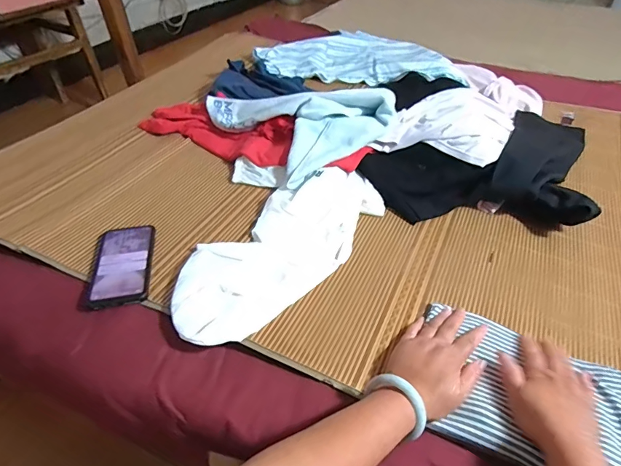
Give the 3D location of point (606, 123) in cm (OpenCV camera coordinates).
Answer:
(74.9, -27.7, 97.2)

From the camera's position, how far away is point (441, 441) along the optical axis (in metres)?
0.435

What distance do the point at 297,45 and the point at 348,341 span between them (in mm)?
972

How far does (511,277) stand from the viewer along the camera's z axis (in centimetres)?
62.7

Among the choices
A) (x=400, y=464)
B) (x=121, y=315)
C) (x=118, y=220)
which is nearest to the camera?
(x=400, y=464)

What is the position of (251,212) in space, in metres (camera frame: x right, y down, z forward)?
(-0.102, -0.035, 0.732)

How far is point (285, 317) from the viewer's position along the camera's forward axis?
1.856ft

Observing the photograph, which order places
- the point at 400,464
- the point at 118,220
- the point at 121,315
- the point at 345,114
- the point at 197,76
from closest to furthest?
1. the point at 400,464
2. the point at 121,315
3. the point at 118,220
4. the point at 345,114
5. the point at 197,76

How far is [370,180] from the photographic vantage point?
776mm

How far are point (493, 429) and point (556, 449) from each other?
0.248 ft

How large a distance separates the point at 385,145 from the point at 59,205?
596 millimetres

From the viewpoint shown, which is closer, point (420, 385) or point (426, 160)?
point (420, 385)

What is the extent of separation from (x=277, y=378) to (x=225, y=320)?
0.105 meters

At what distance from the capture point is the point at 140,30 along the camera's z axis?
219.4 centimetres

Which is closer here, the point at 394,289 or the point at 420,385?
the point at 420,385

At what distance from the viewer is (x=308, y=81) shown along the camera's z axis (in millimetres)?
1111

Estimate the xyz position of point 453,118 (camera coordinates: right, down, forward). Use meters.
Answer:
(0.275, -0.220, 0.760)

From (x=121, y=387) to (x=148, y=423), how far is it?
2.23 inches

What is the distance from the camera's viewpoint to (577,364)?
1.654ft

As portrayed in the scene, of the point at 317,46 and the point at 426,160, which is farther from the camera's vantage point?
the point at 317,46

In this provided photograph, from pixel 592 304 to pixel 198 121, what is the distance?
2.726 feet

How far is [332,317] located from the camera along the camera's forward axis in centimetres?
57.2

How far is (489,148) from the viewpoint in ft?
2.342
